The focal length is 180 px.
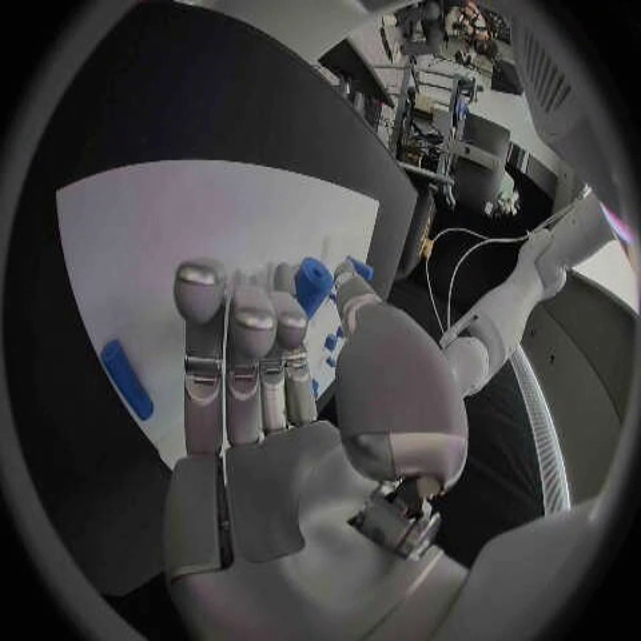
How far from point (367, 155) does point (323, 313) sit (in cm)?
19.7

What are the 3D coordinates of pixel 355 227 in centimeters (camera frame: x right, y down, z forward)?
(6.1, -11.0, 25.1)

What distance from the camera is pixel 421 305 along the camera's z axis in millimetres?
2224

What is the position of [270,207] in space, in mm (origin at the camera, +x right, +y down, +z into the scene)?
(-36, -72, 131)

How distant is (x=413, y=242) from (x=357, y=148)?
1.379 m

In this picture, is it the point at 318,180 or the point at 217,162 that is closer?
the point at 217,162

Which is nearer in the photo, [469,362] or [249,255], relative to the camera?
[249,255]

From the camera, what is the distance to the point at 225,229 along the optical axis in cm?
10.9

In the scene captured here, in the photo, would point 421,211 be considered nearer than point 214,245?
No

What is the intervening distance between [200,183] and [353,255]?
0.232 metres

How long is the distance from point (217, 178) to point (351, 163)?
6.57 inches

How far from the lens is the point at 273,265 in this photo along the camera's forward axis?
15.7 cm

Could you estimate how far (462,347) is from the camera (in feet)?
0.808

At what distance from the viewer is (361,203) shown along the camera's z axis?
23.7 cm

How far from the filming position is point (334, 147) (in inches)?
6.12

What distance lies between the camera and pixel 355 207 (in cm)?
23.0

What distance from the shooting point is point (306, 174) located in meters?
0.146

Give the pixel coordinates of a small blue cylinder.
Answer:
[314,281]
